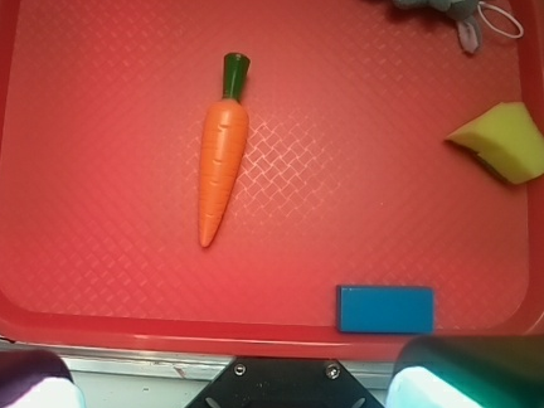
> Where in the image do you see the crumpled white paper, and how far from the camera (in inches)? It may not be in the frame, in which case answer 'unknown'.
unknown
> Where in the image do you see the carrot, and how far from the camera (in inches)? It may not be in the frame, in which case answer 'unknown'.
column 221, row 165, 11.3 in
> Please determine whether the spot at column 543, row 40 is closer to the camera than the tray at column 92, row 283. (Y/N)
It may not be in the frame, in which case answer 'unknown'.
N
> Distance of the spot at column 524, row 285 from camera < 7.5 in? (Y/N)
N
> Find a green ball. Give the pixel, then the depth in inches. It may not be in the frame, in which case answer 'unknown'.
unknown
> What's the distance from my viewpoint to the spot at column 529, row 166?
approx. 11.6 in
